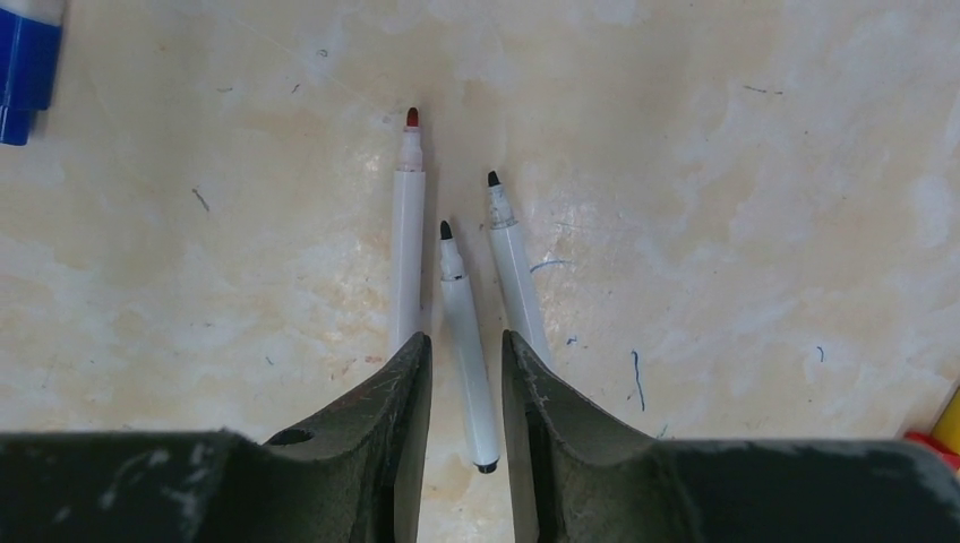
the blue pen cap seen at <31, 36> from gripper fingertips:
14 cm
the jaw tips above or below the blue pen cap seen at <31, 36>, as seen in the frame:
below
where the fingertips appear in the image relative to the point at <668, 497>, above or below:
above
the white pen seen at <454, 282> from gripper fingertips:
2 cm
